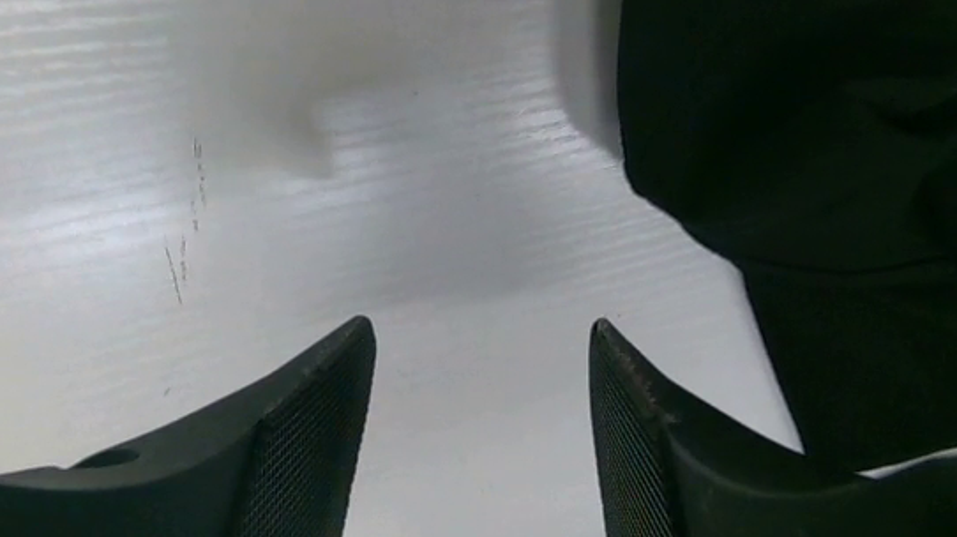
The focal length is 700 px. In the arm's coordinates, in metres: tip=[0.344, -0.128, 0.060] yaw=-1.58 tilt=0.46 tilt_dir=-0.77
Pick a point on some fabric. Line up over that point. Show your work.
Fabric: at (844, 48)
Spot straight below the gripper: (427, 224)
Offset right in the picture ≈ 0.119 m
Offset up in the picture ≈ 0.040 m
Picture right, in the arm's axes = (cos(yaw), sin(yaw)) = (cos(-1.58), sin(-1.58)) = (-0.009, -1.000)
Picture up, in the arm's axes = (-sin(yaw), cos(yaw)) = (1.000, -0.009)
Move = offset right × picture right + offset up × picture up = 0.119 × (-0.009, -1.000) + 0.040 × (1.000, -0.009) = (0.039, -0.119) m
Target = tip + move = (0.344, -0.128) + (0.039, -0.119) = (0.383, -0.247) m
Distance to move = √(0.039² + (-0.119)²) = 0.125 m
Lined up to begin with (within 0.02 m)? 0.125 ≥ 0.02, so no
